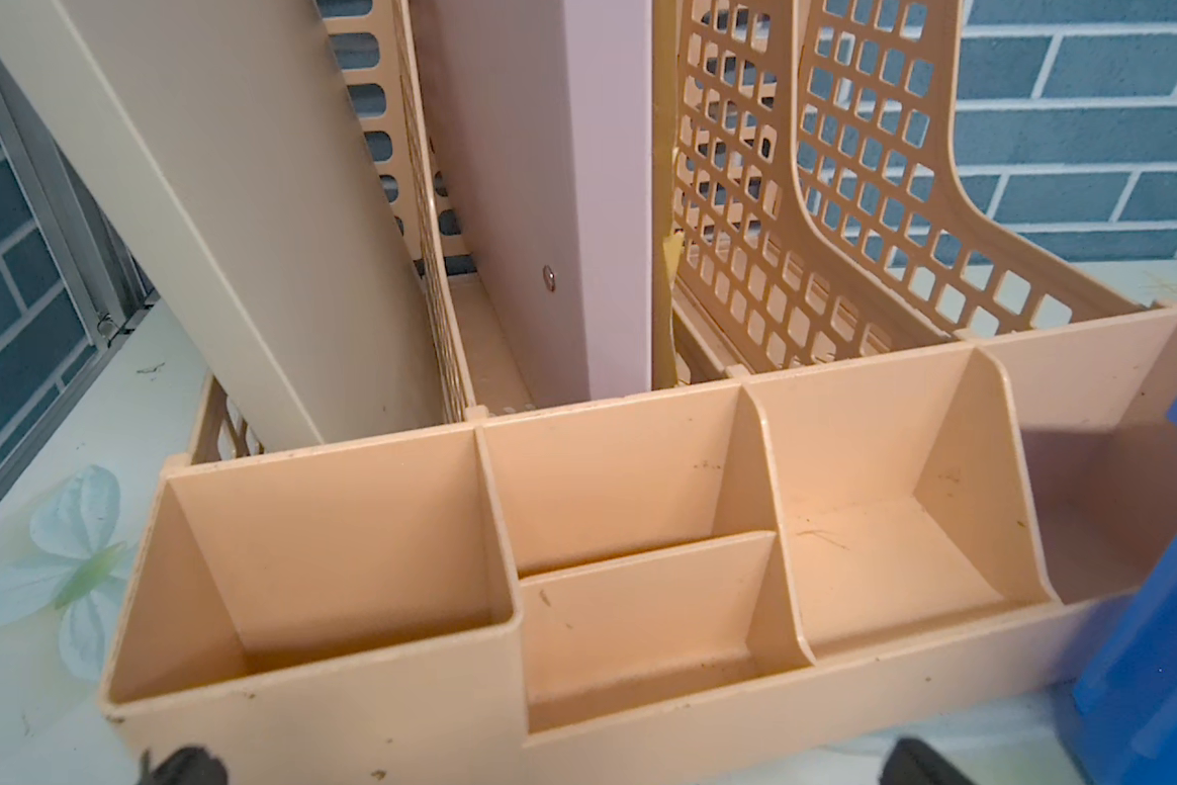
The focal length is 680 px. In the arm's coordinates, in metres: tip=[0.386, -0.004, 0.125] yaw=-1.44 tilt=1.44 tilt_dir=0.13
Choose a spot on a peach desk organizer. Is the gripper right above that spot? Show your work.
Peach desk organizer: at (649, 663)
Where the gripper would land: below the image
Offset right in the image ≈ 0.032 m
Offset up in the image ≈ 0.079 m
Image right, in the arm's axes = (cos(yaw), sin(yaw)) = (cos(-1.44), sin(-1.44)) = (0.130, -0.991)
Image up, in the arm's axes = (-sin(yaw), cos(yaw)) = (0.991, 0.130)
Move = offset right × image right + offset up × image up = 0.032 × (0.130, -0.991) + 0.079 × (0.991, 0.130) = (0.082, -0.021) m
Target = tip + move = (0.386, -0.004) + (0.082, -0.021) = (0.468, -0.025) m
Length of the move = √(0.082² + (-0.021)²) = 0.085 m
Lined up (within 0.02 m)? 0.085 ≥ 0.02, so no
